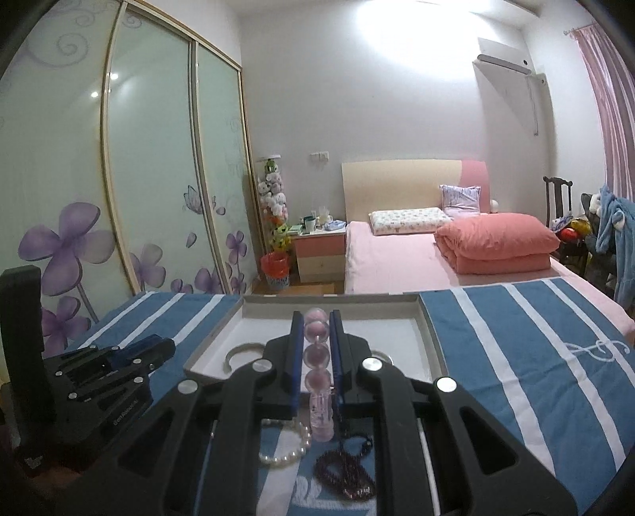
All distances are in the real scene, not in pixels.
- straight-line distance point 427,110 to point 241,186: 6.3ft.
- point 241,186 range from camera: 6.8ft.
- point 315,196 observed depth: 7.5ft.
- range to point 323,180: 7.4ft.
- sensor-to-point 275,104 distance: 6.7ft.
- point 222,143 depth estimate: 5.7ft.
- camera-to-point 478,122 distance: 5.9ft.
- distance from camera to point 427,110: 6.1ft.
